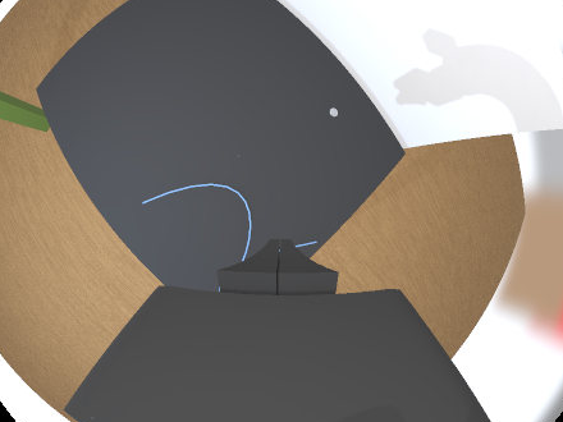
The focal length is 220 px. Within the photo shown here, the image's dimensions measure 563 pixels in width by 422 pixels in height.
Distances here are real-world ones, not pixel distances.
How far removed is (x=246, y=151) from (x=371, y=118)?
0.303 metres

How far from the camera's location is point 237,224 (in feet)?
1.320

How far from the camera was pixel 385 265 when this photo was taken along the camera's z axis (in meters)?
1.585

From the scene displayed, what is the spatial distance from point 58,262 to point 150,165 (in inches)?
63.79

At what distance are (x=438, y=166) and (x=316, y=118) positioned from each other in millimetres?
1877

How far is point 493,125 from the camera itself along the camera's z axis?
24.9 cm

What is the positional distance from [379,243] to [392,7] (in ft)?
5.087

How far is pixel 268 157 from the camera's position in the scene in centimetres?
40.1

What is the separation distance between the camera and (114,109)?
12.27 inches

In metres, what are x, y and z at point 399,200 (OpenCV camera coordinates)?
(0.942, -0.080, 1.545)

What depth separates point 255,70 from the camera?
1.221 feet

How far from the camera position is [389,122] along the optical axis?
1.660 ft

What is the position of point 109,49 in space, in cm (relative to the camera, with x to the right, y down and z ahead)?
(-39.6, -36.1, 27.9)

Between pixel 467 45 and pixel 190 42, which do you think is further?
pixel 190 42

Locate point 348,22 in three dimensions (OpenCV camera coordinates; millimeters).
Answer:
(150, -422, 337)

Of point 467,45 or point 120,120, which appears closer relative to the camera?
point 467,45

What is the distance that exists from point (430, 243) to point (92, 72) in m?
2.420

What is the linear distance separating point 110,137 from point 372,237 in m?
1.612

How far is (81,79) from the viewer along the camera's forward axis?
272 mm

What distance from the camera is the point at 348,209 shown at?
45.5 cm
